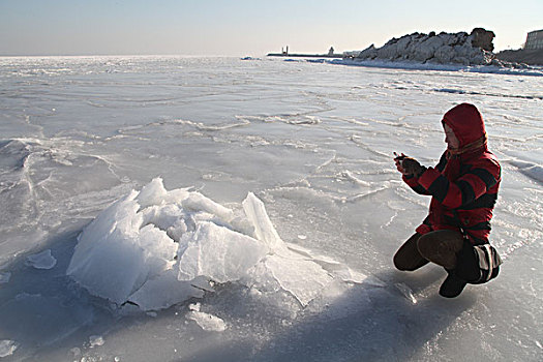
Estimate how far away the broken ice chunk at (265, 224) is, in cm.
184.3
